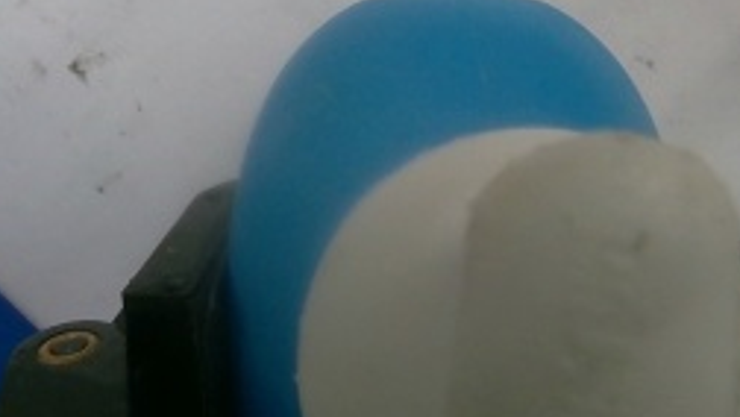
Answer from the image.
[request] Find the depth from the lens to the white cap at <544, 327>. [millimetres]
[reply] 56 millimetres
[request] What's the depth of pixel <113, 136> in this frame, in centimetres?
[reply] 22.4 centimetres
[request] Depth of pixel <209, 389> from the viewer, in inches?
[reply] 3.0 inches
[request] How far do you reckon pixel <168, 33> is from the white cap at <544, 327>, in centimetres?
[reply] 20.0 centimetres
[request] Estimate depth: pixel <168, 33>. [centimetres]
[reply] 22.2 centimetres
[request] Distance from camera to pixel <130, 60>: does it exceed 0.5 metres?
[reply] no
